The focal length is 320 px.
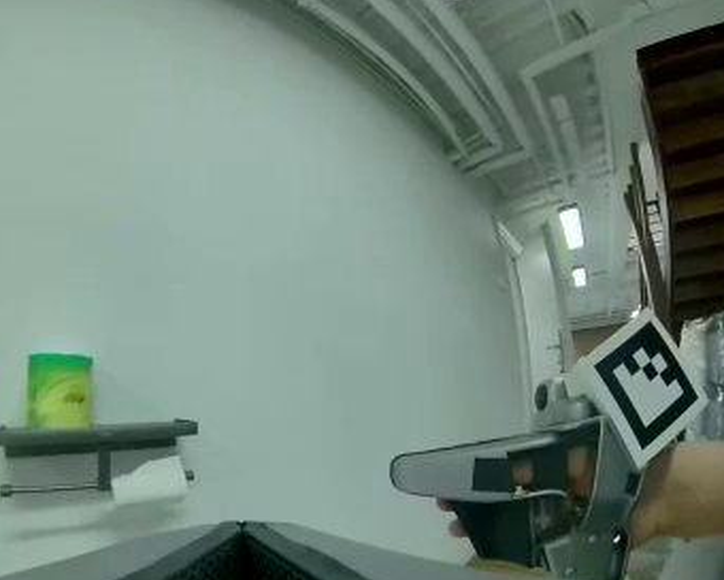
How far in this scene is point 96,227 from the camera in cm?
44.8

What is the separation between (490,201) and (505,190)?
42.3 cm

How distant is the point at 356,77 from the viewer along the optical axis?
1612 millimetres

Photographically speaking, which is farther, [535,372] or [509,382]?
[535,372]

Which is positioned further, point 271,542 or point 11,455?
point 11,455

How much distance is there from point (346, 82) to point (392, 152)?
0.389 meters

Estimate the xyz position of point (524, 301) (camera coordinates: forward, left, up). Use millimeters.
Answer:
(3687, -1792, -77)

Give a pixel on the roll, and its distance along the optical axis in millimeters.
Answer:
(152,482), 325 millimeters

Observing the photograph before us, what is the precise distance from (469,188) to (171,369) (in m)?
2.665

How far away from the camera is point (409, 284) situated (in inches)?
52.14

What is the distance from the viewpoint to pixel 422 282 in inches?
56.25

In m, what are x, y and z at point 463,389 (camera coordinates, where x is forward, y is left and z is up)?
(1.548, -0.496, -0.446)

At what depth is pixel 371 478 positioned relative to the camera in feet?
2.854

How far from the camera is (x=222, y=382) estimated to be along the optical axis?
0.568 m

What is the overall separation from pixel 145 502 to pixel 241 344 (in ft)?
1.218

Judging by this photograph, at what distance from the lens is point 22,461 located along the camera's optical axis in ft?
0.794

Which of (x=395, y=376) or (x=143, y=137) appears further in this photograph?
(x=395, y=376)

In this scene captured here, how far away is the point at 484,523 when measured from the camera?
191 mm
